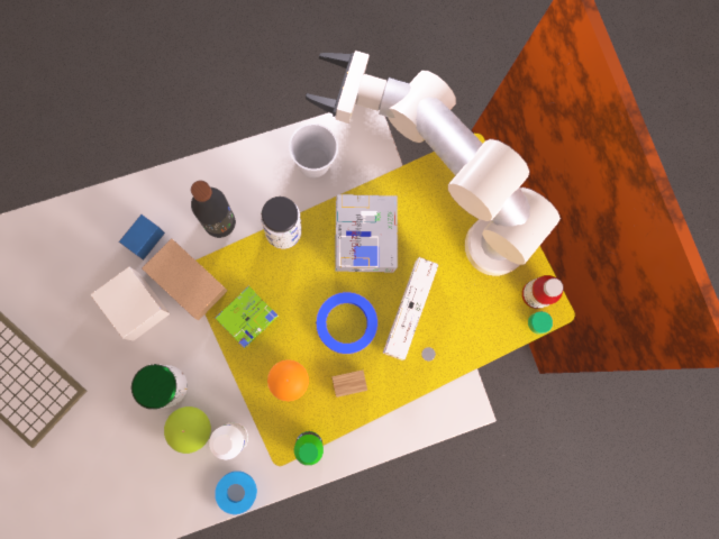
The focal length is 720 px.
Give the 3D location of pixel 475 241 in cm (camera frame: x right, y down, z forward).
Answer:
(21.4, -5.1, 133.2)

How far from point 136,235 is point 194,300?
0.154 m

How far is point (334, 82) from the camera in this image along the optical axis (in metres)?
2.112

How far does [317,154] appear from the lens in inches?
54.01

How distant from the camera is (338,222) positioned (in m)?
1.296

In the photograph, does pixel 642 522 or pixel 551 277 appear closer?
pixel 551 277

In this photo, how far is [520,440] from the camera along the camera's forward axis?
1988 millimetres

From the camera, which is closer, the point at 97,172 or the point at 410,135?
the point at 410,135

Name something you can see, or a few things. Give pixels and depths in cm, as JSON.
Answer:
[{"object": "block", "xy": [142, 237], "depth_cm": 127.2}, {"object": "cup", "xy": [314, 148], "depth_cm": 137.3}, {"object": "bottle", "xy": [308, 448], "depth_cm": 114.4}]

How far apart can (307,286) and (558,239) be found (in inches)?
23.33

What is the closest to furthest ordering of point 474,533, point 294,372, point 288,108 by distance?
point 294,372 < point 474,533 < point 288,108

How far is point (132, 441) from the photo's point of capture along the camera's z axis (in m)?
1.275

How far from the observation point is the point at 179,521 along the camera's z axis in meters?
1.259

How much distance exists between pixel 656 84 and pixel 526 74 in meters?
0.918

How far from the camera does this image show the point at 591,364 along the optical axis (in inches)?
64.13

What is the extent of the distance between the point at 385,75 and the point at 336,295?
1.029m

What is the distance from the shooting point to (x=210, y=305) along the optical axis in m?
1.302

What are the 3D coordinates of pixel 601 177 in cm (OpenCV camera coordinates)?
(43.4, -16.4, 129.7)
